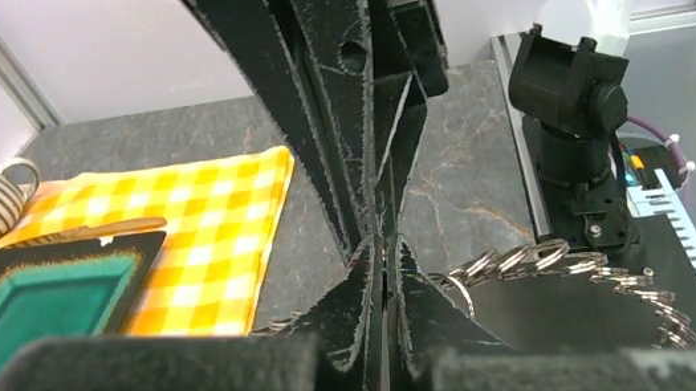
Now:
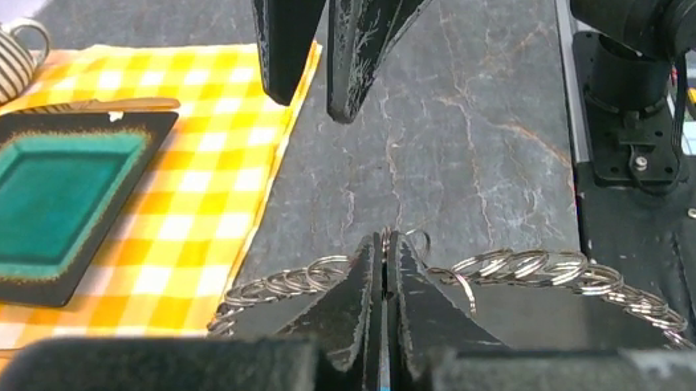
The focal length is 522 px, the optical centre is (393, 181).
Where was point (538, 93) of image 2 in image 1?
[497, 175]
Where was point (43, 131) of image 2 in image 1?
[35, 263]
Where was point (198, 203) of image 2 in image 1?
[190, 316]
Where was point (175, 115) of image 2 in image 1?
[163, 234]
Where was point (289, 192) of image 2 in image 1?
[277, 296]
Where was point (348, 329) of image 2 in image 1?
on the gripper
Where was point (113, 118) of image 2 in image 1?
[103, 243]
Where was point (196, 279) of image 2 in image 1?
hidden
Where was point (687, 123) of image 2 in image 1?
[632, 188]
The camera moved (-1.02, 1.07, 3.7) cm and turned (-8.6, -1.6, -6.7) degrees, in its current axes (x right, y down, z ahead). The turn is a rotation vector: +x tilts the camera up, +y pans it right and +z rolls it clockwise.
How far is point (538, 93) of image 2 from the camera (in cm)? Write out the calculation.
Same point in image 1: (497, 175)
Lens distortion: small
Corrected for the turn = (497, 175) rotated by (8.6, 1.6, 6.7) degrees = (518, 109)
Shift in x = 518 - 538 = -20 px
Pixels from centre = 518 - 393 = 125 px
Depth = (focal length × move right - pixels from centre × move ahead) / shift = (522 × (-1.02) - 125 × 3.7) / (-20) = (-532.44 - 462.5) / (-20) = -994.94 / (-20) = 49.7 cm
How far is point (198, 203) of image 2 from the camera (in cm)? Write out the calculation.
Same point in image 1: (190, 316)
Lens distortion: small
Corrected for the turn = (190, 316) rotated by (8.6, 1.6, 6.7) degrees = (202, 211)
Shift in y = 211 - 203 = 8 px, too small to triangulate
Depth ≈ 44.1 cm
